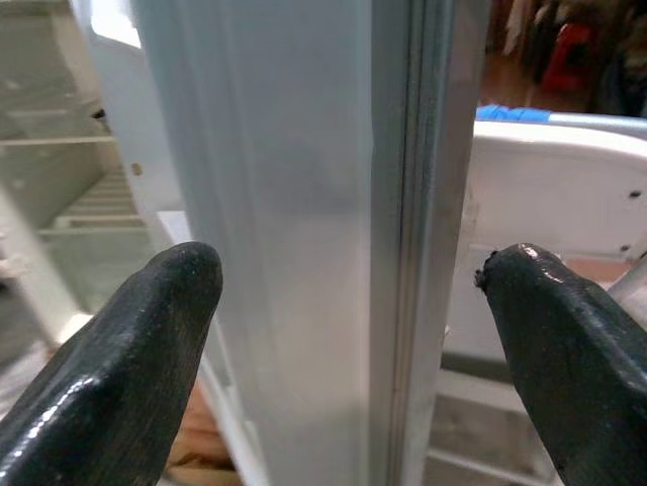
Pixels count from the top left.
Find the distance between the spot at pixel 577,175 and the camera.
about 328 mm
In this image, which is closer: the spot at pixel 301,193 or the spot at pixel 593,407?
the spot at pixel 593,407
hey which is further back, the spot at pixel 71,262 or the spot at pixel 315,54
the spot at pixel 71,262
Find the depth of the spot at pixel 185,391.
about 78 mm
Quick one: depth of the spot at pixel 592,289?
about 74 mm
